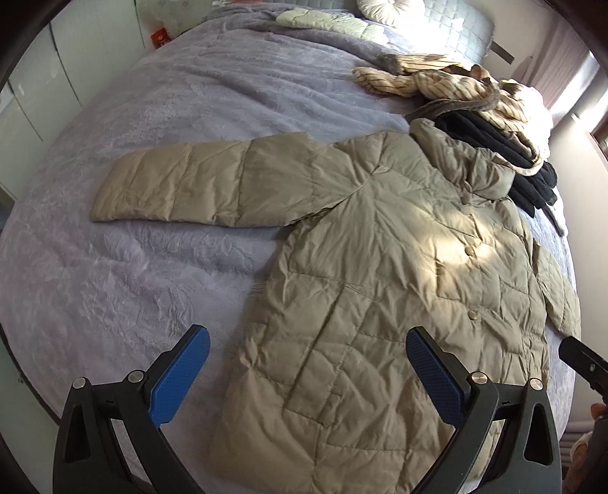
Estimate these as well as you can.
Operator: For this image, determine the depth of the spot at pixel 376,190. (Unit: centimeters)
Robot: 29.1 centimeters
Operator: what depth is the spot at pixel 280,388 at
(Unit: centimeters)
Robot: 19.3 centimeters
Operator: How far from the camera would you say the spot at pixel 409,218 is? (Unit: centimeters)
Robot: 28.3 centimeters
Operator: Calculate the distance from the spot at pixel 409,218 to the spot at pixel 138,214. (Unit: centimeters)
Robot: 36.9 centimeters
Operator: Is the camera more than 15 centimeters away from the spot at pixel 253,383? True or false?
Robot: True
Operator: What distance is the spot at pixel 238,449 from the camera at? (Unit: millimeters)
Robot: 154 millimeters
